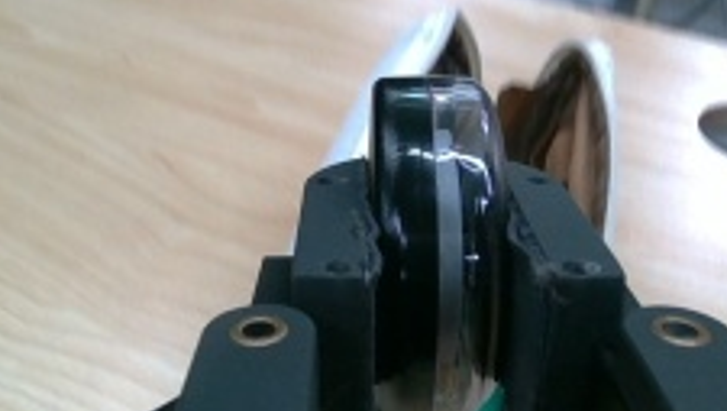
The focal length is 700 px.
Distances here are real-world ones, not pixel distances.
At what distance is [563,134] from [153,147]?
226 mm

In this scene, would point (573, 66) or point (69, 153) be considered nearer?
point (573, 66)

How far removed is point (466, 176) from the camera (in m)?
0.092

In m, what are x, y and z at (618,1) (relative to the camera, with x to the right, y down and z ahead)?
(0.610, -0.487, 1.650)

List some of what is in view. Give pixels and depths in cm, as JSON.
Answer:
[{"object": "shoe", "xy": [567, 121], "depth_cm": 23.4}, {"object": "round black disc", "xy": [437, 260], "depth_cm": 8.9}]

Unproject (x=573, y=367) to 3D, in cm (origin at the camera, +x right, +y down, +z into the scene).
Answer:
(2.4, 1.8, 7.9)

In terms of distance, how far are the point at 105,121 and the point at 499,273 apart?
34.1 cm

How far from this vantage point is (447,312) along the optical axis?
9.0cm

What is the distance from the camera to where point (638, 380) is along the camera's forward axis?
0.069m

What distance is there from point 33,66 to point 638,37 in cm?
37.5

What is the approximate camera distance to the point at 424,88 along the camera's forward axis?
0.105 meters

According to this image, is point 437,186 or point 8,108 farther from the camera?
point 8,108

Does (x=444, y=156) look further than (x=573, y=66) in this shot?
No

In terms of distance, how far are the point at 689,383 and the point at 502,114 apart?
24.9 cm

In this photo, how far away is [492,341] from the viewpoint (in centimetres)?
9.3

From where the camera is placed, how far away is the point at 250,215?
334 mm

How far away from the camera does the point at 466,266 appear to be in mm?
89

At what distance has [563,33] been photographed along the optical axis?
440 millimetres
